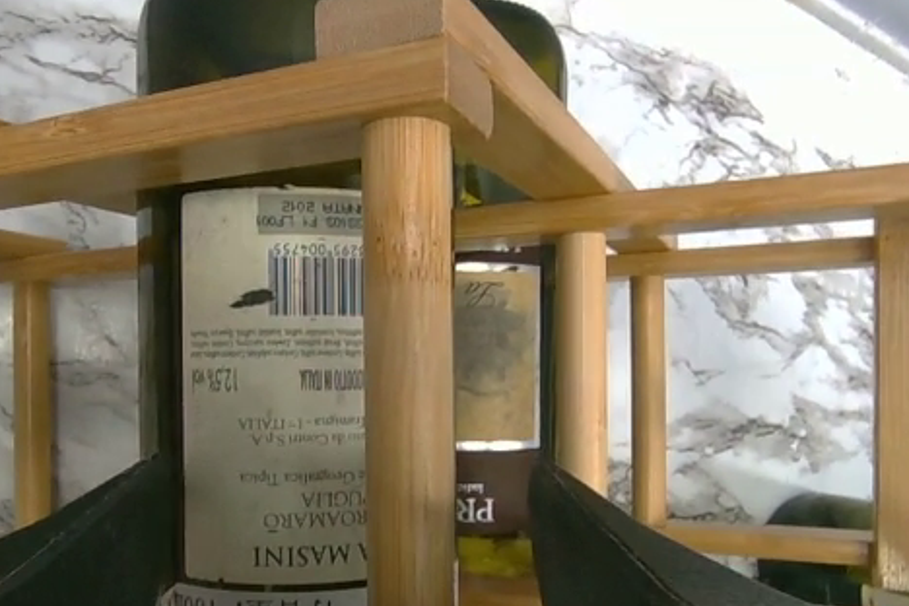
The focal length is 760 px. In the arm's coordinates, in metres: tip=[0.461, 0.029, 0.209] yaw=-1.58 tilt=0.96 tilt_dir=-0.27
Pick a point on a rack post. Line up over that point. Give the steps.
Rack post: at (408, 414)
Spot straight below the gripper: (348, 480)
Offset right in the picture ~ -0.003 m
Offset up in the picture ~ 0.013 m
Picture right, in the arm's axes = (cos(yaw), sin(yaw)) = (cos(-1.58), sin(-1.58)) = (-0.009, -1.000)
Picture up, in the arm's axes = (-sin(yaw), cos(yaw)) = (1.000, -0.009)
Move = offset right * picture right + offset up * picture up = -0.003 * (-0.009, -1.000) + 0.013 * (1.000, -0.009) = (0.013, 0.003) m
Target = tip + move = (0.461, 0.029) + (0.013, 0.003) = (0.474, 0.032) m
Distance to move = sqrt(0.013**2 + 0.003**2) = 0.013 m
Lined up before moving (within 0.02 m)? 0.013 < 0.02, so yes
